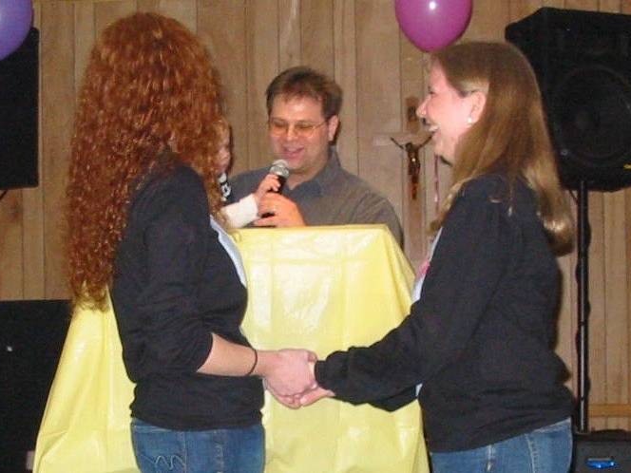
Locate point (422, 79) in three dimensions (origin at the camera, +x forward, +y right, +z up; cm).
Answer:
(413, 43, 63)

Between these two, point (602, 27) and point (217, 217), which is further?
point (602, 27)

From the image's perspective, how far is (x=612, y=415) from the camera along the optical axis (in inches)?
163

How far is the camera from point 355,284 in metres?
2.04

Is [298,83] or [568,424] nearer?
[568,424]

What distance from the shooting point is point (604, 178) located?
12.1 ft

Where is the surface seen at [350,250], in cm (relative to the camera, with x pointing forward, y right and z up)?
(204, 7, -3)

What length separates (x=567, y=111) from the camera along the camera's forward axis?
3671mm

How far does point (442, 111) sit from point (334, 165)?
1.51m

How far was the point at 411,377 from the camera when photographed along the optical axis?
1.65m

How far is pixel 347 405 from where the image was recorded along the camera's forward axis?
202cm

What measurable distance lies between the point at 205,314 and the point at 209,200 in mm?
190

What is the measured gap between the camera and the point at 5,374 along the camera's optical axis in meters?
3.58

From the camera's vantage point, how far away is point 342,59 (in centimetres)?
414

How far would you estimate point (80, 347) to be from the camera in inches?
77.8

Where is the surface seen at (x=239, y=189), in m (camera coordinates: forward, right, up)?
(3.18, -0.24, 0.15)

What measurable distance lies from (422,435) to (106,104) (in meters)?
0.88

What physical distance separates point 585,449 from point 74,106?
2.41 meters

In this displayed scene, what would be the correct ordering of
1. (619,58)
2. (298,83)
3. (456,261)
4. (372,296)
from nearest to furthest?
(456,261)
(372,296)
(298,83)
(619,58)

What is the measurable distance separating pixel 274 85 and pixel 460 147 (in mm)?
1599

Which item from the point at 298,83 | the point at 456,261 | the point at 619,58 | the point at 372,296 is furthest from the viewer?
the point at 619,58

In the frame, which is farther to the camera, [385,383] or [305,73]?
[305,73]

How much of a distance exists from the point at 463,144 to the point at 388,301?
0.46 metres
